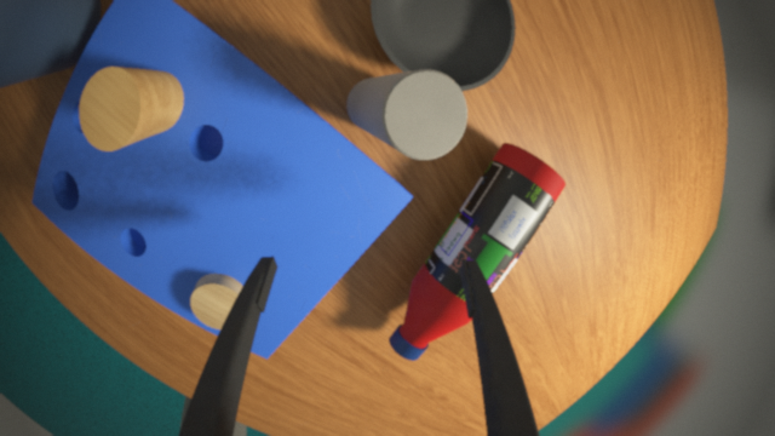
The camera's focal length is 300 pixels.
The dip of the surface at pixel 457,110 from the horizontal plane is 0 deg.
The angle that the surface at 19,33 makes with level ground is 86 deg.
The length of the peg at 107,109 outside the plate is 46 mm.
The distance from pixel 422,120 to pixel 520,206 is 105 mm.
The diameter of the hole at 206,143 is 19 mm.
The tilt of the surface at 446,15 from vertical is 90 deg.
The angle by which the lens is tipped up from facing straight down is 29 deg.
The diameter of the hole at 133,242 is 19 mm.
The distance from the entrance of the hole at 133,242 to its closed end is 13 mm.
